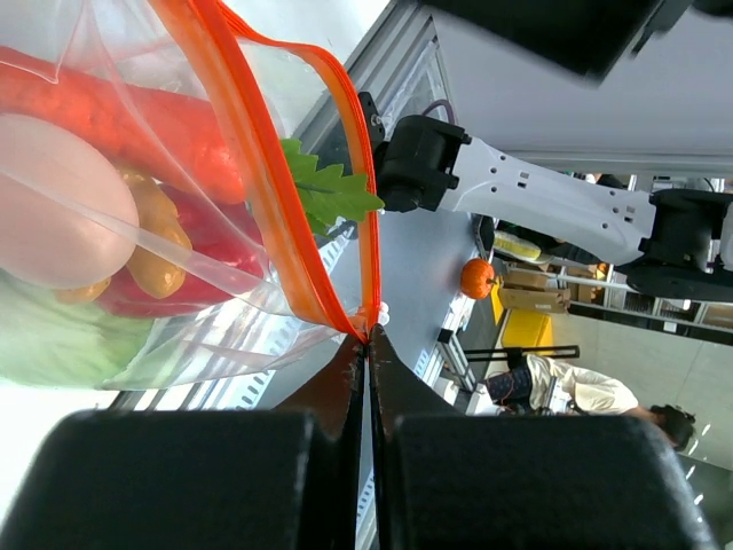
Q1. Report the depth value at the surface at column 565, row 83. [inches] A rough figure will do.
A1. The depth is 25 in.

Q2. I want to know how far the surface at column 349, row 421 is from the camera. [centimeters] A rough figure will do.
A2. That's 7 cm.

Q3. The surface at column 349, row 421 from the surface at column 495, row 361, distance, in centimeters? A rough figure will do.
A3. Somewhere around 314 cm.

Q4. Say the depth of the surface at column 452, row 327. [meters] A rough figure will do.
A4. Roughly 0.91 m.

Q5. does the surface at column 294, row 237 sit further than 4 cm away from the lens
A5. Yep

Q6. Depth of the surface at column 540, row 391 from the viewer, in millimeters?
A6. About 2357 mm.

